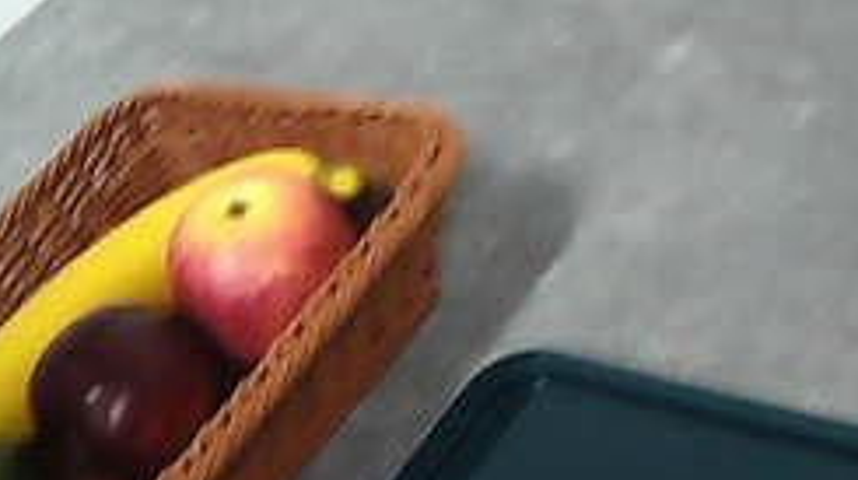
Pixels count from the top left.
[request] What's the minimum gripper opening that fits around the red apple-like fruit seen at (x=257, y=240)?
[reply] 0.066 metres.
